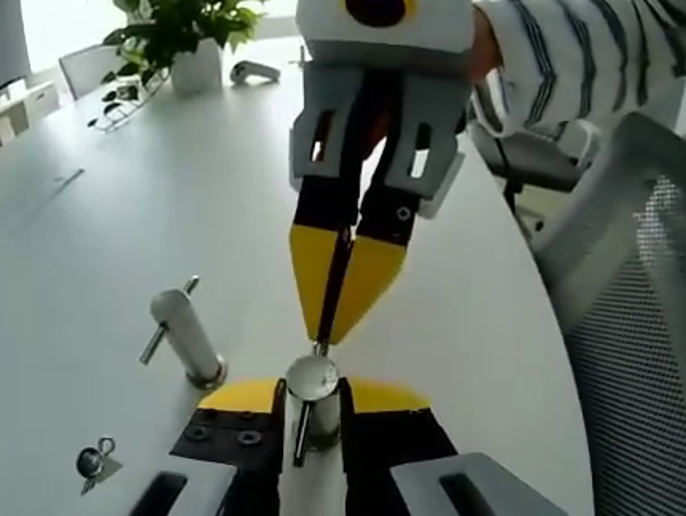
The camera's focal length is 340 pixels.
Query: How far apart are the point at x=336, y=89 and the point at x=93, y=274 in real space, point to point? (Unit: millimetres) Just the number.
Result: 250
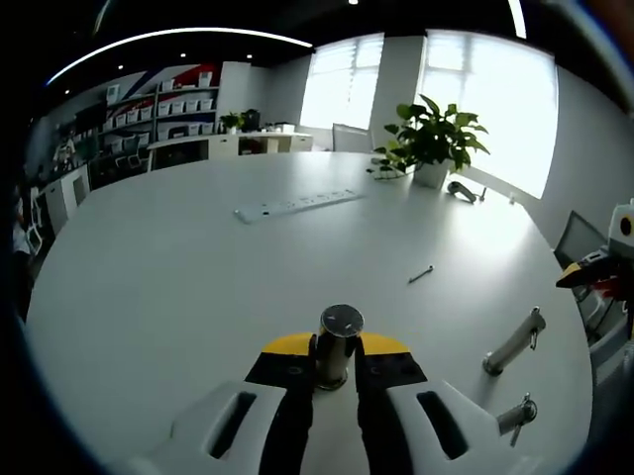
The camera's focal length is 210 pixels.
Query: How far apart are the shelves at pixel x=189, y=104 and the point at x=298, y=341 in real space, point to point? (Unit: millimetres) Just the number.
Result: 5245
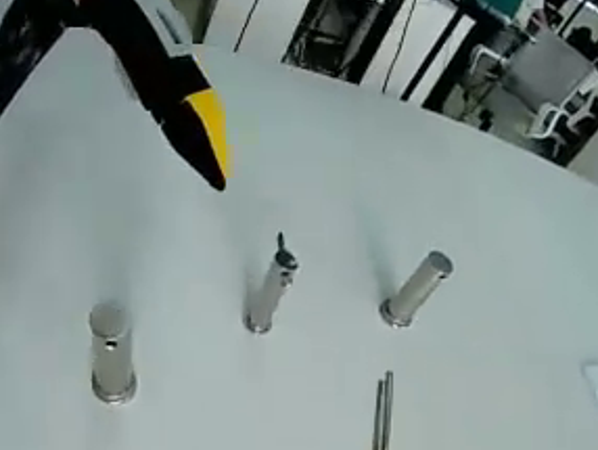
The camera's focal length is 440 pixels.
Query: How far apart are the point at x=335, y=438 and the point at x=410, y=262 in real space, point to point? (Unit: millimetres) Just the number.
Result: 185
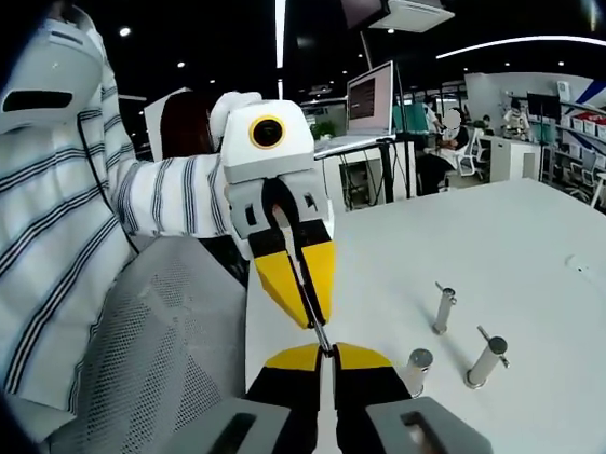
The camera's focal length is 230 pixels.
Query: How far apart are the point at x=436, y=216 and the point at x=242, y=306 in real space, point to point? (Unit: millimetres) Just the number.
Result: 464
